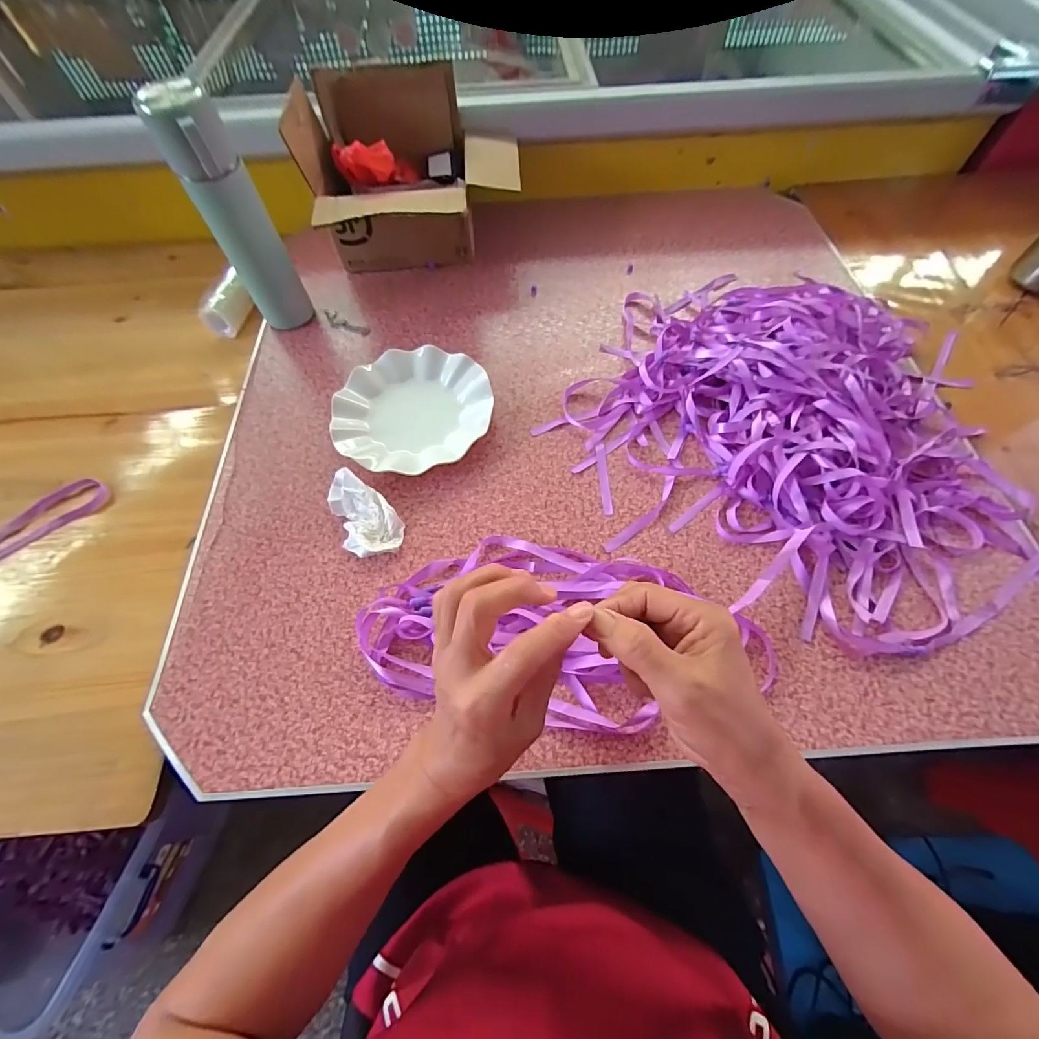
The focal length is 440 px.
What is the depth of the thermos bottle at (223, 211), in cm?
51.5
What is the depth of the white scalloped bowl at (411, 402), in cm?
52.4
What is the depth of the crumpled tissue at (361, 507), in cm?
46.0
